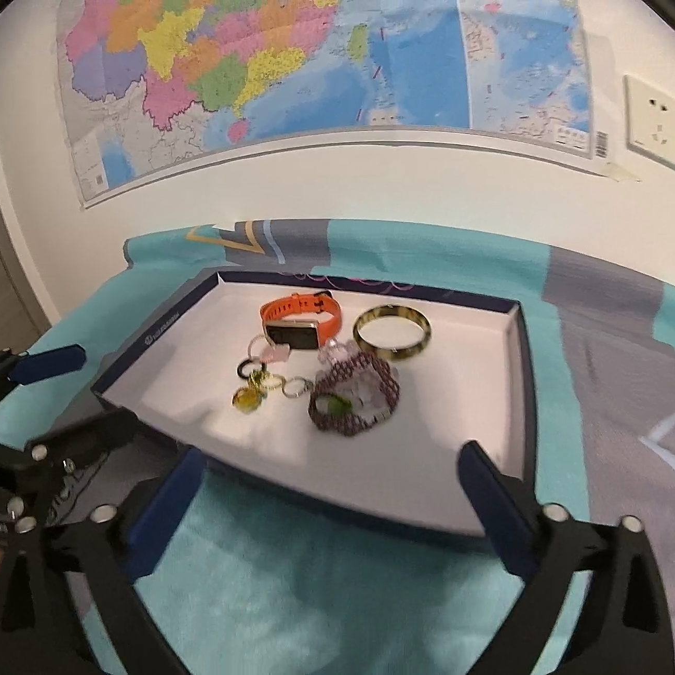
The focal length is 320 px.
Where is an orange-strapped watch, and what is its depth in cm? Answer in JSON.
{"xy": [281, 331], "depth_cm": 24.1}
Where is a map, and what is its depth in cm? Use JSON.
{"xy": [137, 125], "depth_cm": 34.4}
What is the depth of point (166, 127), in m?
0.337
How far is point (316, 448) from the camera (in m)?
0.181
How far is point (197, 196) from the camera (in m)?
0.406
